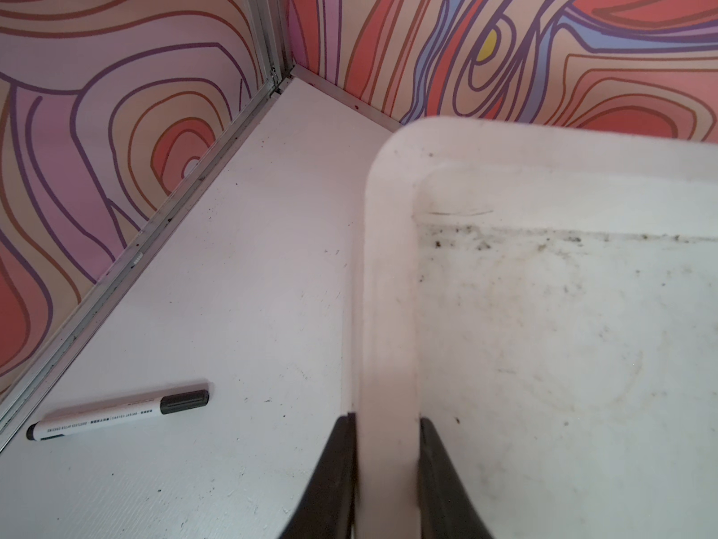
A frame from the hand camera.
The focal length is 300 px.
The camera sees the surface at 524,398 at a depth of 0.10 meters.
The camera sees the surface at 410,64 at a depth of 0.36 meters.
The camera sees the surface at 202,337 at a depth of 0.33 meters.
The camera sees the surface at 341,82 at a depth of 0.44 meters.
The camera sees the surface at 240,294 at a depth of 0.35 meters.
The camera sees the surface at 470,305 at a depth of 0.11 meters.
